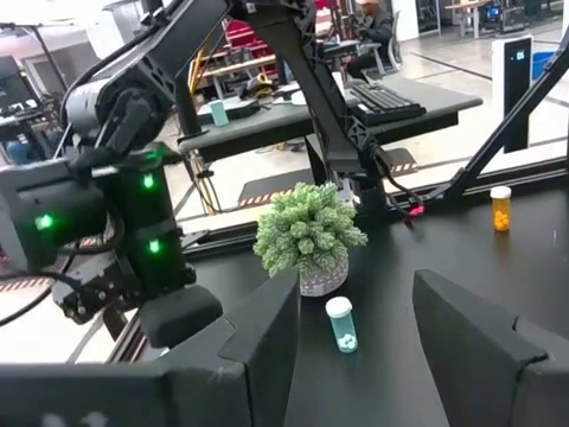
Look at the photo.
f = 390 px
Input: How much larger is the depth of the spot at 283,177 than that of the spot at 548,239 in cm?
Output: about 256.2 cm
Input: Estimate depth: the spot at 318,128. Answer in cm.
Output: about 58.0 cm
Input: Now determine: the spot at 483,305 or the spot at 408,262, which is farther from the camera?
Output: the spot at 408,262
Input: Find the distance between the spot at 359,158 and the camera. Answer in cm.
Output: about 59.5 cm
Input: At what distance from the camera does the spot at 451,318 appear in cm?
Output: about 7.7 cm
Input: Roughly how far is the spot at 483,305 from the spot at 408,262 in the actual scene in cm?
Output: about 51.9 cm
